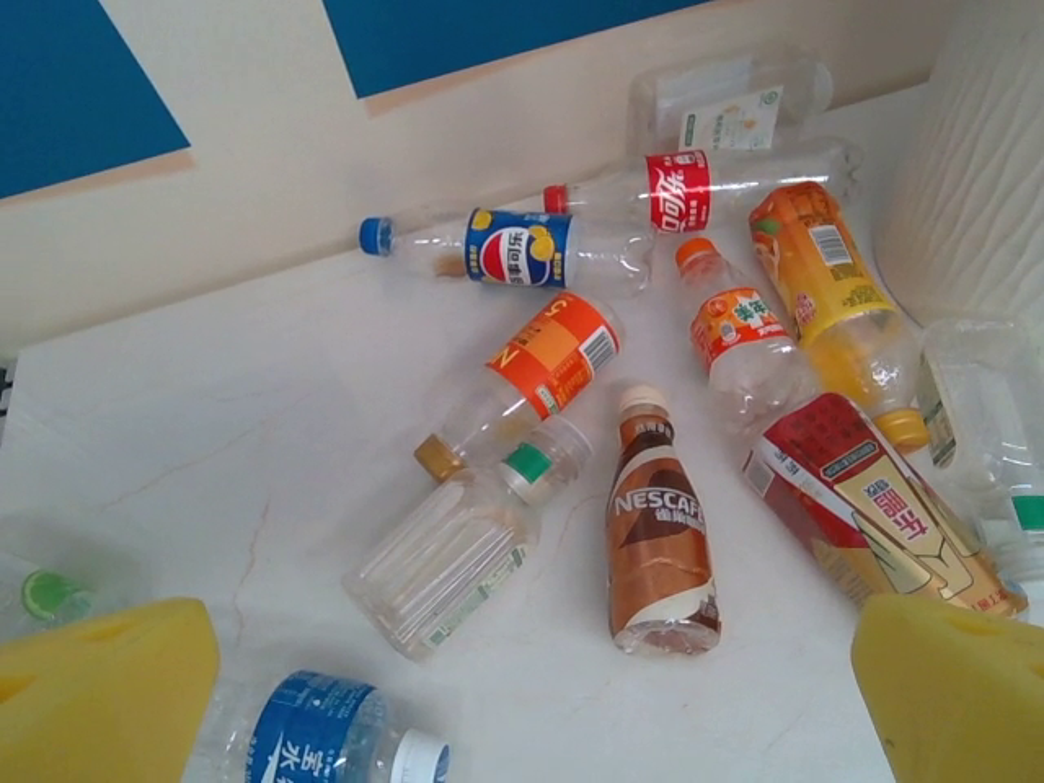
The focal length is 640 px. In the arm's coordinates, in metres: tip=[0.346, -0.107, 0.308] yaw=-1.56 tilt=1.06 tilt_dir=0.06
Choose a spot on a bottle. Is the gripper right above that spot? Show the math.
Bottle: at (465, 539)
Spot straight below the gripper: (589, 775)
Gap right in the picture ≈ -0.062 m
Gap up in the picture ≈ 0.114 m
Picture right, in the arm's axes = (cos(yaw), sin(yaw)) = (cos(-1.56), sin(-1.56)) = (0.011, -1.000)
Picture up, in the arm's axes = (-sin(yaw), cos(yaw)) = (1.000, 0.011)
Move = gap right × picture right + gap up × picture up = -0.062 × (0.011, -1.000) + 0.114 × (1.000, 0.011) = (0.113, 0.063) m
New position = tip + move = (0.346, -0.107) + (0.113, 0.063) = (0.459, -0.044) m
Length of the move = √(0.113² + 0.063²) = 0.129 m
Lined up (within 0.02 m)? 0.129 ≥ 0.02, so no
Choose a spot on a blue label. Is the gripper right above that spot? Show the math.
Blue label: at (513, 248)
Spot straight below the gripper: (589, 775)
Gap right in the picture ≈ -0.034 m
Gap up in the picture ≈ 0.329 m
Picture right, in the arm's axes = (cos(yaw), sin(yaw)) = (cos(-1.56), sin(-1.56)) = (0.011, -1.000)
Picture up, in the arm's axes = (-sin(yaw), cos(yaw)) = (1.000, 0.011)
Move = gap right × picture right + gap up × picture up = -0.034 × (0.011, -1.000) + 0.329 × (1.000, 0.011) = (0.329, 0.038) m
New position = tip + move = (0.346, -0.107) + (0.329, 0.038) = (0.675, -0.069) m
Length of the move = √(0.329² + 0.038²) = 0.331 m
Lined up (within 0.02 m)? 0.331 ≥ 0.02, so no
